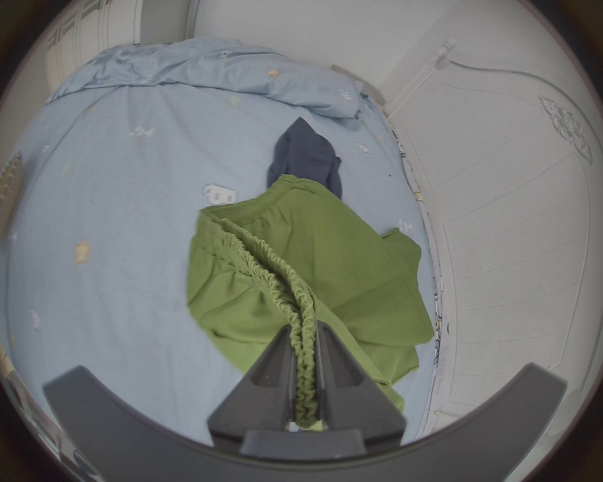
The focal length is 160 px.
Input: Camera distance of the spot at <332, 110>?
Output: 37.7 cm
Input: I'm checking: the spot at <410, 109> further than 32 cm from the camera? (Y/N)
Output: Y
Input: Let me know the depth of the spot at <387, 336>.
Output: 18.5 cm
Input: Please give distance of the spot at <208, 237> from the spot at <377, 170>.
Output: 44.5 cm
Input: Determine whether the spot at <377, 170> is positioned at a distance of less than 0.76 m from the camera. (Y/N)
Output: Y
